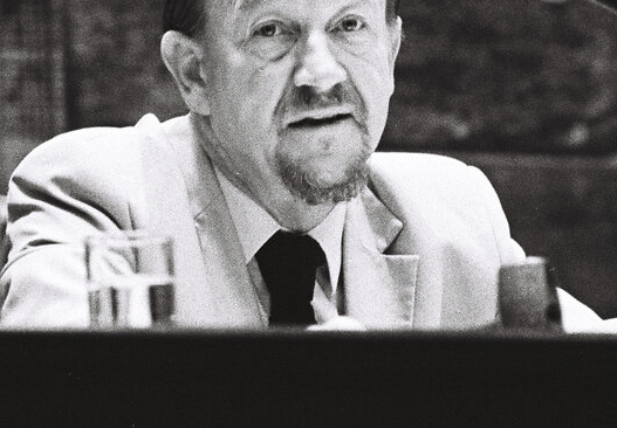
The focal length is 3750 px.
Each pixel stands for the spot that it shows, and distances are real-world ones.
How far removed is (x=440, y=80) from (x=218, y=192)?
99.8 inches

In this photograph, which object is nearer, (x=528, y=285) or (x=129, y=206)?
(x=528, y=285)

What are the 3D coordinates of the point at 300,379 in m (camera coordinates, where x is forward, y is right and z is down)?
(2.54, -0.01, 0.11)

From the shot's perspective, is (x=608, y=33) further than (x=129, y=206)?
Yes

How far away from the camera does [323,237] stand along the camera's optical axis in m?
4.39

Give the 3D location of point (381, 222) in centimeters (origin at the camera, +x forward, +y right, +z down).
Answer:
(445, 9, 1)

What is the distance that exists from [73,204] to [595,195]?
3.10m

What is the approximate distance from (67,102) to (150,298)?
139 inches

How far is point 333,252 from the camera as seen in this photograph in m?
4.38

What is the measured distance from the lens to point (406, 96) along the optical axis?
6.90 metres

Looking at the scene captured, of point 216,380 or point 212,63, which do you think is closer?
point 216,380

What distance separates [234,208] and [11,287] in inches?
24.2

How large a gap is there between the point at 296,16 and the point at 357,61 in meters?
0.09

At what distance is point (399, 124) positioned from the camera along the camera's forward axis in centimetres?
686

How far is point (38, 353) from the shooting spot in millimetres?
2460

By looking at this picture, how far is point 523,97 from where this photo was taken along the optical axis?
7017 mm

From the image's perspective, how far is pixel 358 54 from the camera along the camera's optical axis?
14.5ft

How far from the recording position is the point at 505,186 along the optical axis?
22.9 feet

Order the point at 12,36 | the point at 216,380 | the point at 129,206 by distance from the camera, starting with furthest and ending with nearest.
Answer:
the point at 12,36 → the point at 129,206 → the point at 216,380

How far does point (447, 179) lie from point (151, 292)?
172 centimetres

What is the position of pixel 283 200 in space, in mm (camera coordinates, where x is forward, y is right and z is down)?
(4436, -29, -16)

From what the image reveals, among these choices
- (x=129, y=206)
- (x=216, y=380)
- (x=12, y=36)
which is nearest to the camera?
(x=216, y=380)

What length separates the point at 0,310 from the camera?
12.2 feet
